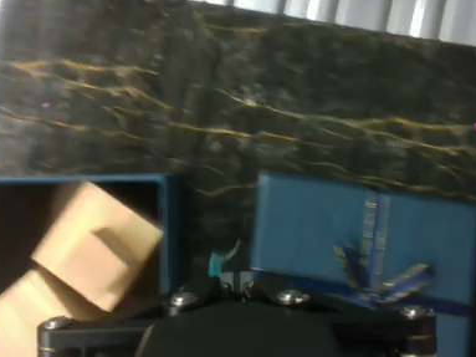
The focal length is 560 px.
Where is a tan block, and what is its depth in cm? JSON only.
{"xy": [98, 244], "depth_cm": 33.2}
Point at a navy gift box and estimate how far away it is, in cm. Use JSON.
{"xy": [405, 230], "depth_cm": 38.1}
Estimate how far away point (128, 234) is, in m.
0.357
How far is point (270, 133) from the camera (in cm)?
42.0
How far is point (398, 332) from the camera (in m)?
0.125
